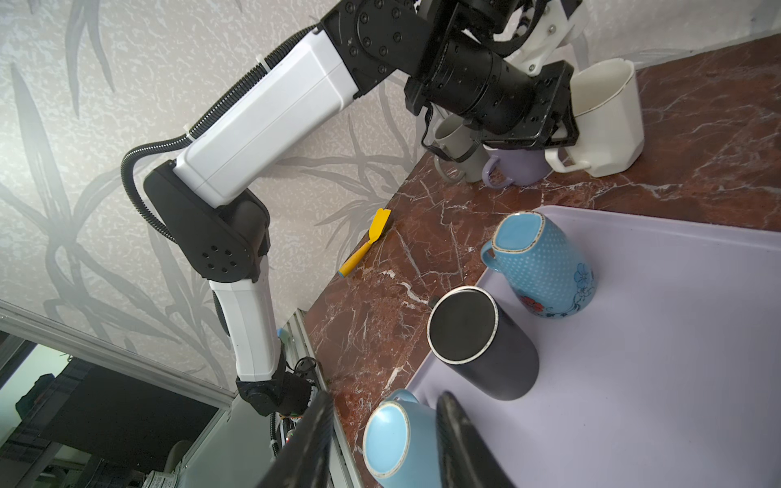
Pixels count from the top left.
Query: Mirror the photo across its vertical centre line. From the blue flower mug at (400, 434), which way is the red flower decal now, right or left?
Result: left
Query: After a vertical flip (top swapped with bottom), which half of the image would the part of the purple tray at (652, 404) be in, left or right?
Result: right
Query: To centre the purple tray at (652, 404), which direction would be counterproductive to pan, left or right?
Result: left
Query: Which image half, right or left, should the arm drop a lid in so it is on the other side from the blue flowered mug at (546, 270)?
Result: left
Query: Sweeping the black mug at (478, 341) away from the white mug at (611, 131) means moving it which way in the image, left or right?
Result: left
